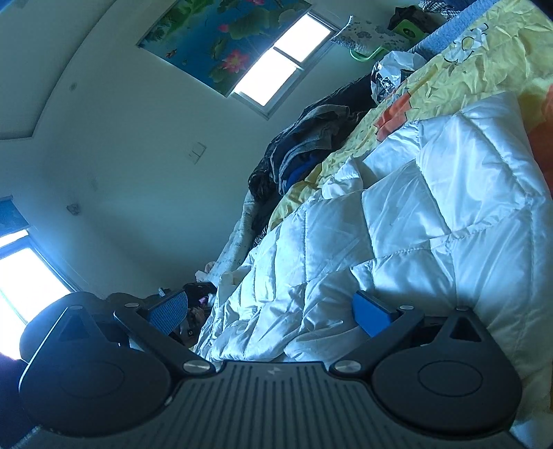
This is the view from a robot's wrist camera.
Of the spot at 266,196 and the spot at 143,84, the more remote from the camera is the spot at 143,84.
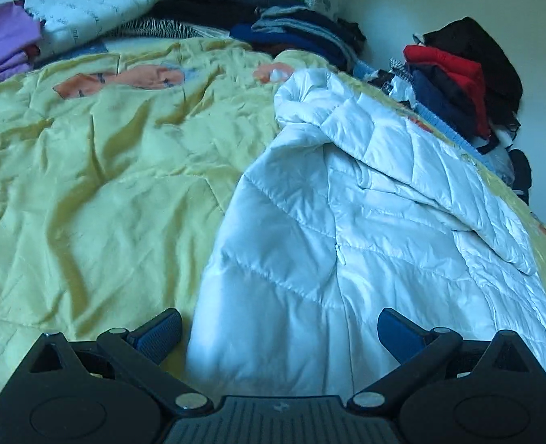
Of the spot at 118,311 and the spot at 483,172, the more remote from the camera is the spot at 483,172.
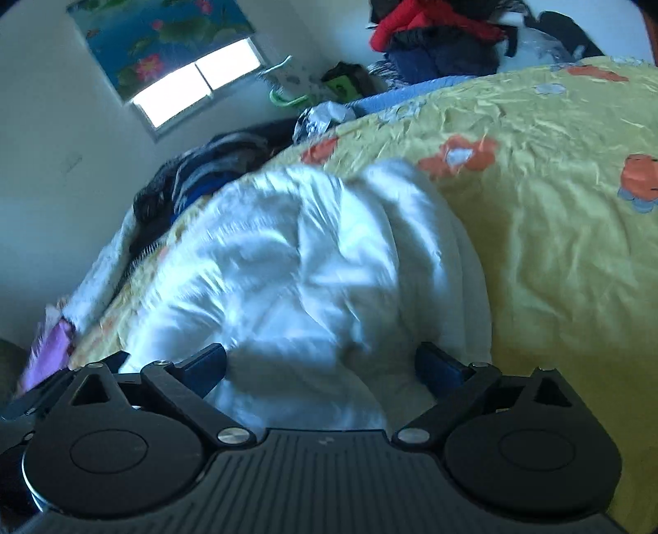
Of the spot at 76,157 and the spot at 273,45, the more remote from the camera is the spot at 273,45.
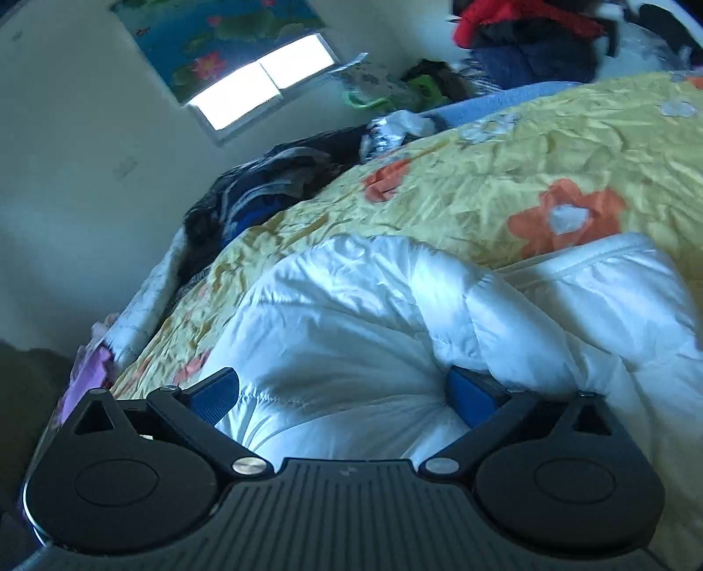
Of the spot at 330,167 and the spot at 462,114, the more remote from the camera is the spot at 330,167.
